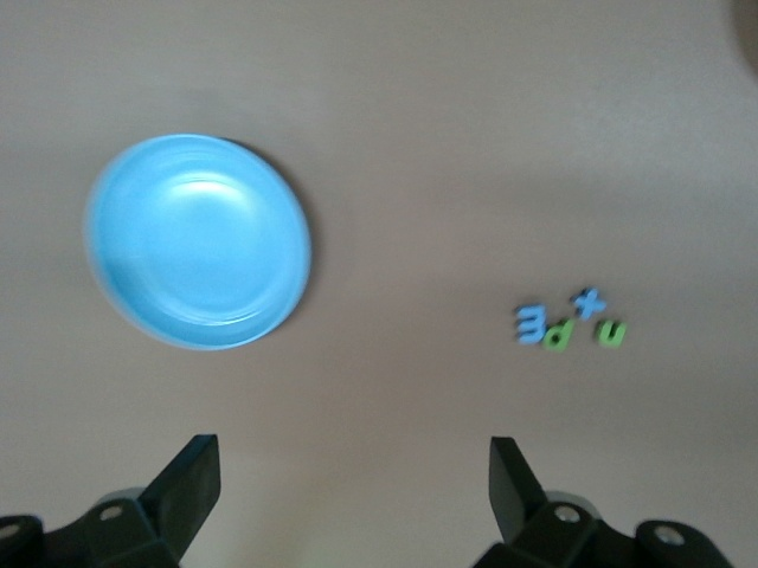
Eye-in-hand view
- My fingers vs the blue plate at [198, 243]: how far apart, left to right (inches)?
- left 6.4 inches
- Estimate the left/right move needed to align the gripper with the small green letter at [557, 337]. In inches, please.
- right 7.3 inches
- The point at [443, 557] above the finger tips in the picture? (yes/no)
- no
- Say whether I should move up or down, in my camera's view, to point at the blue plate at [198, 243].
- up
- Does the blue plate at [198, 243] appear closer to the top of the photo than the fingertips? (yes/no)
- yes
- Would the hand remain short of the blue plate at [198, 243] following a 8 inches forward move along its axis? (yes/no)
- yes
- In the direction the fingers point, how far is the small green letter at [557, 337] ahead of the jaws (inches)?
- ~11.7 inches
